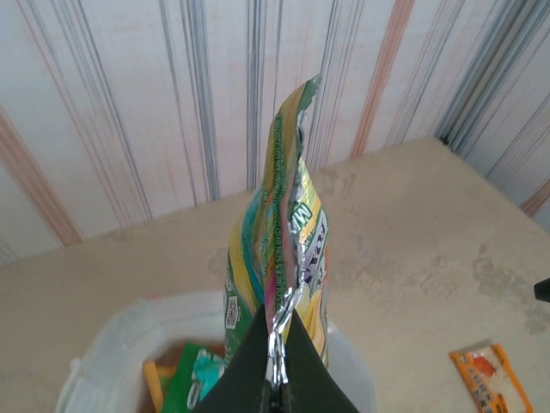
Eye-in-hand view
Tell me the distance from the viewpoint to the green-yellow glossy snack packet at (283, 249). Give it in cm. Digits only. 8.7
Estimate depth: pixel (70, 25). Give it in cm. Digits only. 37.4
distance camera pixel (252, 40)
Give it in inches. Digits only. 18.9
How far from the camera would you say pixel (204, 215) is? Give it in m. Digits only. 0.655
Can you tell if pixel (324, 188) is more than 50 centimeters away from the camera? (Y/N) Y
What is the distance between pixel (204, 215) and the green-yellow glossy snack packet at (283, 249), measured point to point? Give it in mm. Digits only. 583
